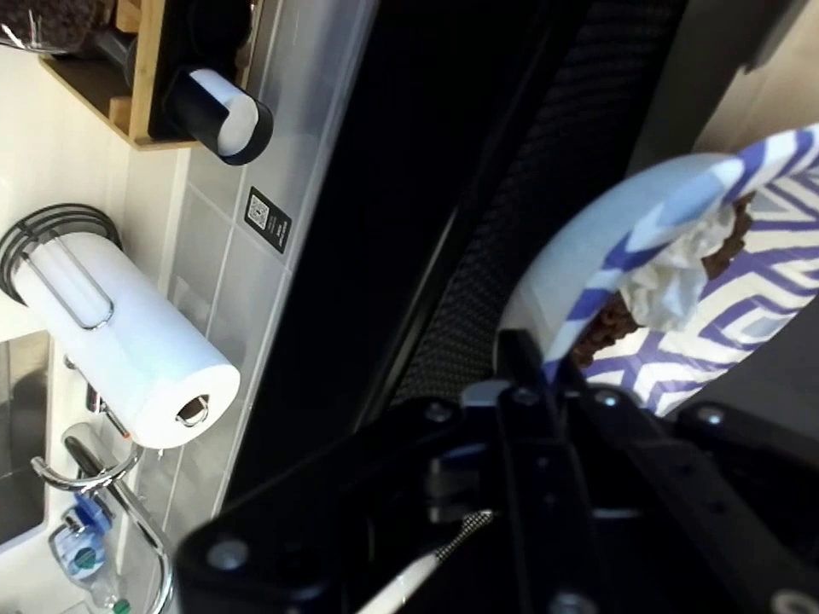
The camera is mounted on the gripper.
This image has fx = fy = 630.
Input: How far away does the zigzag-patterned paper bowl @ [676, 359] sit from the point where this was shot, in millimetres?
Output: 238 millimetres
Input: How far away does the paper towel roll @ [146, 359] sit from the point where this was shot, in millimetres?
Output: 719 millimetres
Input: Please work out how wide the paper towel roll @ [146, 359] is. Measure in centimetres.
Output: 13 centimetres
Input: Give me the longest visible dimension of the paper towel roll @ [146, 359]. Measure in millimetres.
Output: 315 millimetres
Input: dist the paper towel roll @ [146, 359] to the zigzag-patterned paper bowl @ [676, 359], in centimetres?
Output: 63 centimetres
